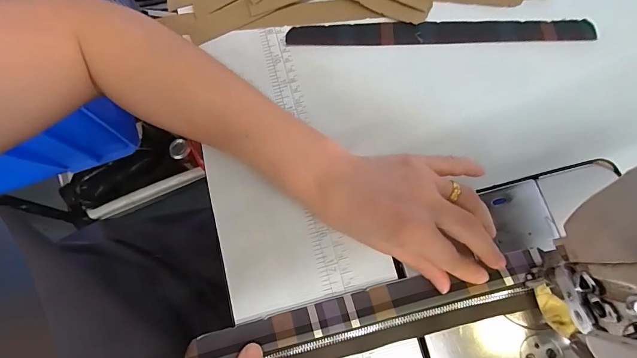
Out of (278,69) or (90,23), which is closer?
(90,23)

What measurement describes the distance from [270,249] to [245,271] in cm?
2.4

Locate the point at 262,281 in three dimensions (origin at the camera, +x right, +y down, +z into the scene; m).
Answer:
(-0.040, 0.074, 0.257)

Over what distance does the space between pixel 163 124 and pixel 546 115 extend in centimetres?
29.9

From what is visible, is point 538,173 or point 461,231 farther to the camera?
point 538,173

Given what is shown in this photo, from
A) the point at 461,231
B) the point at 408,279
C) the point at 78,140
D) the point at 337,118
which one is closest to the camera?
the point at 461,231

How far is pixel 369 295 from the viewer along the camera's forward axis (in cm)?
25.0

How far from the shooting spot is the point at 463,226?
22.6 cm

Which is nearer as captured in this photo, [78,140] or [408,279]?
[408,279]

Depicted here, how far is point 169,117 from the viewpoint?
25.9 cm

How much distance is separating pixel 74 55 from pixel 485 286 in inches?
12.33

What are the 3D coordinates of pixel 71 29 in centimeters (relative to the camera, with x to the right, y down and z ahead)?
(-16.1, -9.8, 23.5)

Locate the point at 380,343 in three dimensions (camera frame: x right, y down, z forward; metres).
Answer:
(0.042, 0.111, 0.242)

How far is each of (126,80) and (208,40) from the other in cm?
9.4

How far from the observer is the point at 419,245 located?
22.3cm

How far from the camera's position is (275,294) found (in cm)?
25.5

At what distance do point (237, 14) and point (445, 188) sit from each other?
0.230 m

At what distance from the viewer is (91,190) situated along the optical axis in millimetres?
853

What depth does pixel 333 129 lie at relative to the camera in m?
0.284

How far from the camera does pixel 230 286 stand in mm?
257

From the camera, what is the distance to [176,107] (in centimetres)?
25.3

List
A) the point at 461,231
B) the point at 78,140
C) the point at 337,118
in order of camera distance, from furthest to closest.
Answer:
1. the point at 78,140
2. the point at 337,118
3. the point at 461,231

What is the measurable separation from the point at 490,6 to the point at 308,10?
0.159 m
